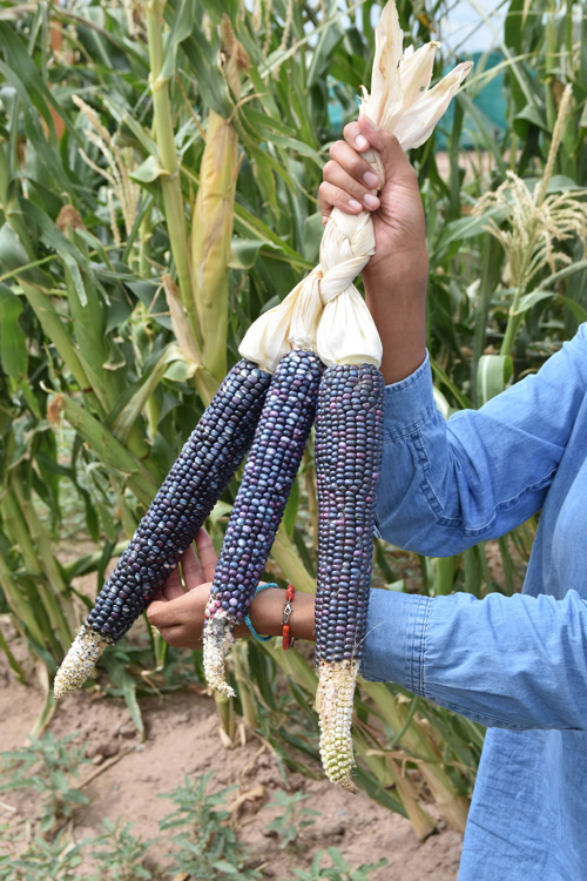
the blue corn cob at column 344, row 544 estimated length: 0.354 meters
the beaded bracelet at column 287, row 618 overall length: 0.057 meters
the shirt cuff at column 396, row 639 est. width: 0.053 meters
